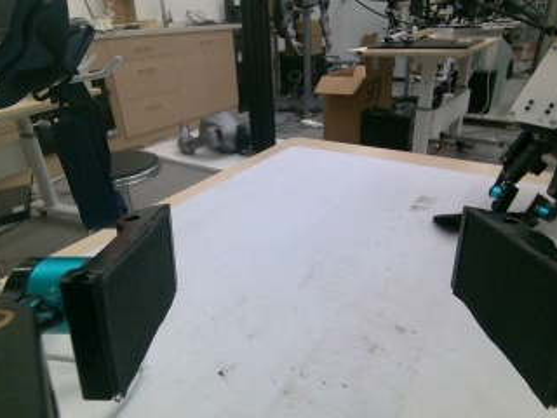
- the surface at (488,80) depth (from camera): 9.8 ft
- depth of the surface at (100,296): 0.2 ft
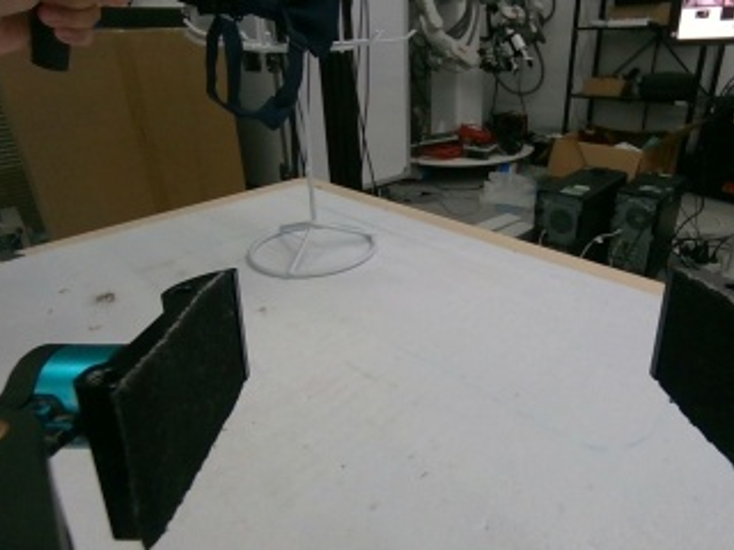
- the surface at (157,507) depth (from camera): 0.2 ft
- depth of the surface at (189,202): 6.9 ft
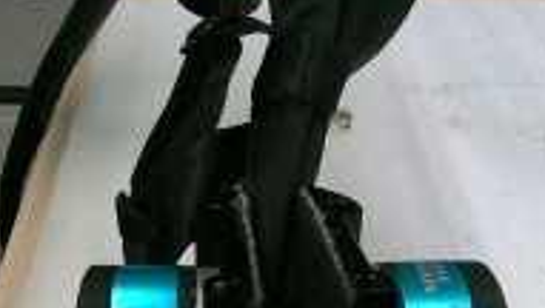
- the surface at (18,55) depth (from camera): 5.1 ft
- depth of the surface at (443,4): 1.8 ft
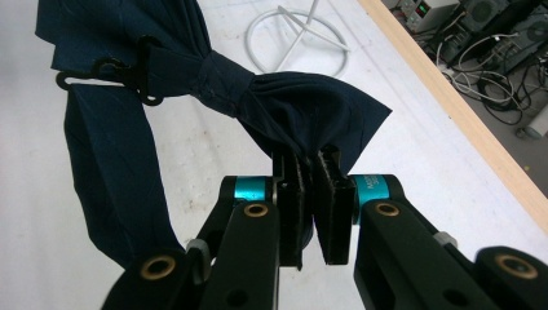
- the surface at (484,21) depth (from camera): 3.9 ft
- depth of the surface at (62,93): 0.9 ft
